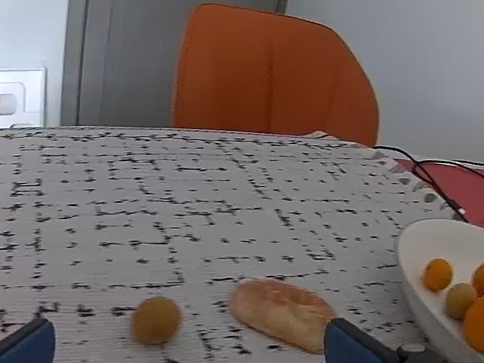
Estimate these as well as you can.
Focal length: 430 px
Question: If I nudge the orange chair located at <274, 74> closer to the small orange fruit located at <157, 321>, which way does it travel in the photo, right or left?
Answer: left

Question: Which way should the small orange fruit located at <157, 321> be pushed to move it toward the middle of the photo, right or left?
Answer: right

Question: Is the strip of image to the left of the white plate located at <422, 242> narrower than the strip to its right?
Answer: no

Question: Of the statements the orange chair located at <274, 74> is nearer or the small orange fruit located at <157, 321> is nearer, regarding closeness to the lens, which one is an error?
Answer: the orange chair is nearer

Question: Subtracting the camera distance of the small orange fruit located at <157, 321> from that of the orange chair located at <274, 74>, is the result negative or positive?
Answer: positive

